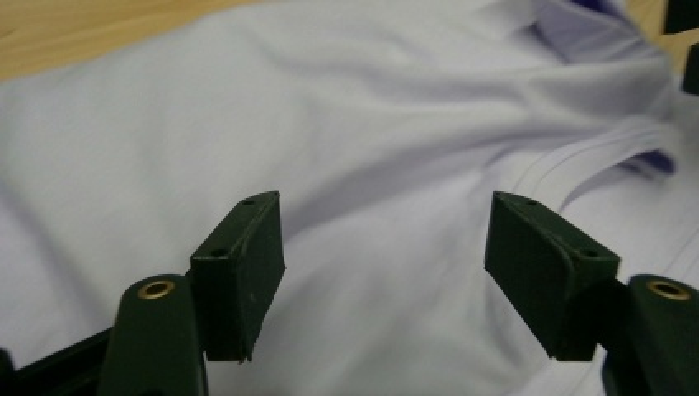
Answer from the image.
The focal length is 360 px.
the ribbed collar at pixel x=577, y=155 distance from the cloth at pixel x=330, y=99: 0.14 meters
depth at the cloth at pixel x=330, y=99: 0.18 meters
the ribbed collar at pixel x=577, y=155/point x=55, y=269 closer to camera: point x=55, y=269
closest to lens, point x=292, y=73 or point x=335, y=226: point x=335, y=226
